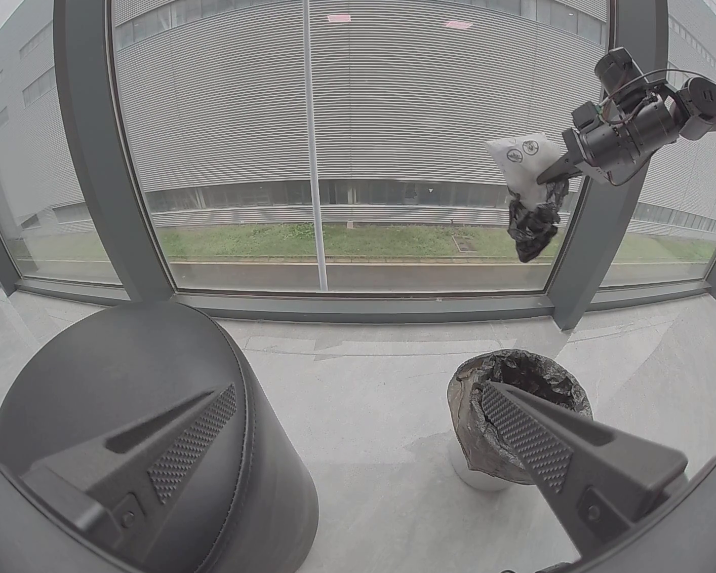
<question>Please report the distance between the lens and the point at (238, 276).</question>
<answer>The range from the camera to the point at (238, 276) is 85.8 cm.</answer>
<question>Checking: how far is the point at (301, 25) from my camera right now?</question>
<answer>The point at (301, 25) is at a depth of 41.8 cm.</answer>
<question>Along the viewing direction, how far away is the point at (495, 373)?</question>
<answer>The point at (495, 373) lies at roughly 44.5 cm from the camera.</answer>
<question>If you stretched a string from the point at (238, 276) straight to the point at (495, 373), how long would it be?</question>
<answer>Straight-line distance, the point at (238, 276) to the point at (495, 373): 80.5 cm.</answer>
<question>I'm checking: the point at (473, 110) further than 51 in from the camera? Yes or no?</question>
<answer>no</answer>
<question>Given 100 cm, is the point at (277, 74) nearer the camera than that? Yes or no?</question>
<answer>yes</answer>
